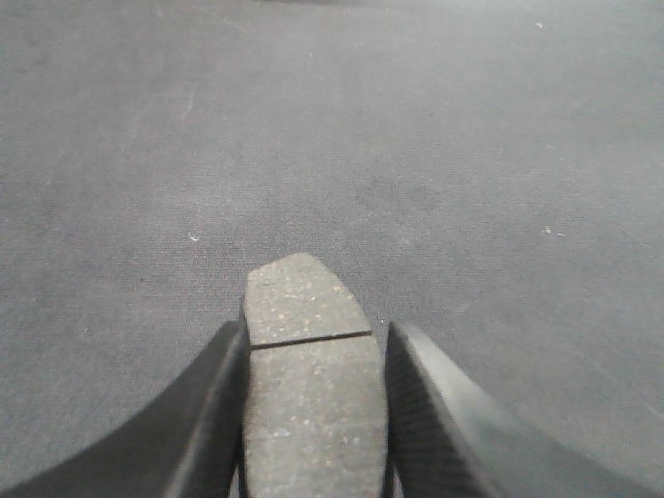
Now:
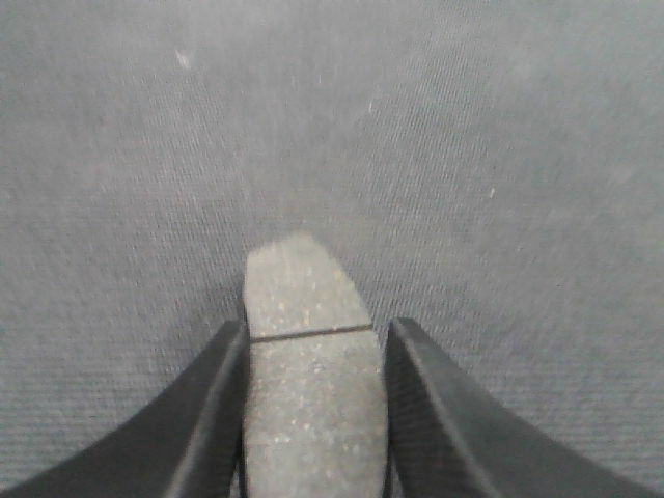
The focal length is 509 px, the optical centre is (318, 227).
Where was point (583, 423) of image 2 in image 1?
hidden
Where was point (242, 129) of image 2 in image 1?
[235, 281]
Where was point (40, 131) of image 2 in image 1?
[110, 284]
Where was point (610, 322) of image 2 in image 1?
hidden
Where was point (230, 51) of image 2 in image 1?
[228, 230]
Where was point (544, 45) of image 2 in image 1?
[422, 225]
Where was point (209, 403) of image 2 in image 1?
on the gripper
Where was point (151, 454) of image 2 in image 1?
on the gripper
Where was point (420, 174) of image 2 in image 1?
hidden
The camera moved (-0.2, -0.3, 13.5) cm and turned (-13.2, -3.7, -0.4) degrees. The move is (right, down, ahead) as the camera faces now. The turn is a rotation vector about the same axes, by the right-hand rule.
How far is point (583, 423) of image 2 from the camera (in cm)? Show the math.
Same point in image 1: hidden, so can't triangulate
Depth by eye ≈ 16.1 cm
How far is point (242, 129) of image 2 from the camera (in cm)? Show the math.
Same point in image 1: (235, 281)
Lens distortion: small
Corrected for the turn = (235, 281) rotated by (13.2, 3.7, 0.4) degrees = (268, 163)
Parallax in y = 163 - 129 = 34 px
Pixels from centre = 163 - 227 = -64 px
Depth = (focal length * move down - pixels from centre * move ahead) / parallax = (509 * (-0.3) - (-64) * 13.5) / 34 = (-152.7 - (-864)) / 34 = 711.3 / 34 = 20.9 cm
